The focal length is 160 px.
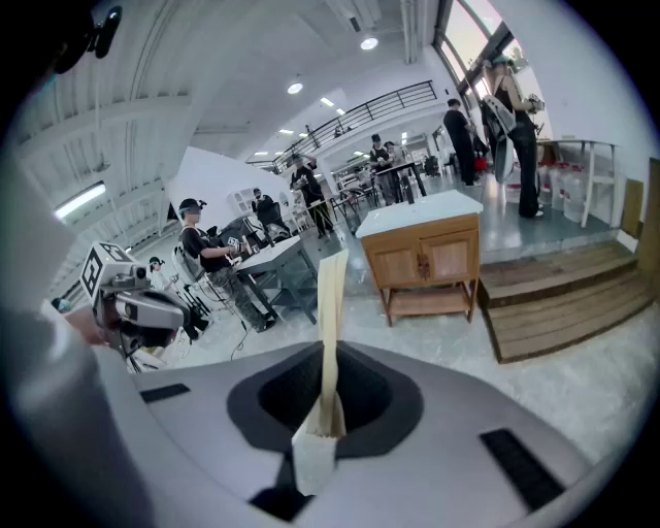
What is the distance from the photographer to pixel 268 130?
4.34 meters

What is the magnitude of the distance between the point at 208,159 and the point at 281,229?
3.09m

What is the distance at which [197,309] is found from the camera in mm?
2359

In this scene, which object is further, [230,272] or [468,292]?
[230,272]

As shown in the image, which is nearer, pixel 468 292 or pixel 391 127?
pixel 468 292

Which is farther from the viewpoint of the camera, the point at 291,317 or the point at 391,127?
the point at 391,127

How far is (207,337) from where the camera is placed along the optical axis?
2027mm

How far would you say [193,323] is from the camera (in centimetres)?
221.8

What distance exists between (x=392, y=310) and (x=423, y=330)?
262mm

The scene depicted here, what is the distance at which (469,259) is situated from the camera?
595 mm

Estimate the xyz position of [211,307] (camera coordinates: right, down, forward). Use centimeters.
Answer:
(-243.2, 90.6, 264.5)

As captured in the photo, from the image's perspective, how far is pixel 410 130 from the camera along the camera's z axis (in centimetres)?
387.6

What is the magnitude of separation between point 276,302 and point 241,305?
382 millimetres

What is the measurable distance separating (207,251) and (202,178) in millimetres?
3034

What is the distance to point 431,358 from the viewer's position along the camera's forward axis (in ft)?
2.51

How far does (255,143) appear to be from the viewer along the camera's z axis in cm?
431.8

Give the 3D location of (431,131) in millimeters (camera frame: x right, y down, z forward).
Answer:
(3265, -4315, 3646)
